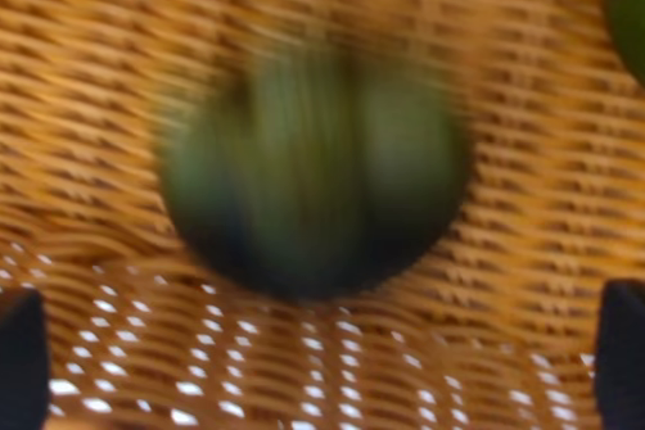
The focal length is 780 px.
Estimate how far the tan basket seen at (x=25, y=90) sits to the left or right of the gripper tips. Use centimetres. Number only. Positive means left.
7.5
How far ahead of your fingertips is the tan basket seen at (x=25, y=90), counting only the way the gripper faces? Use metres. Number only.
0.105
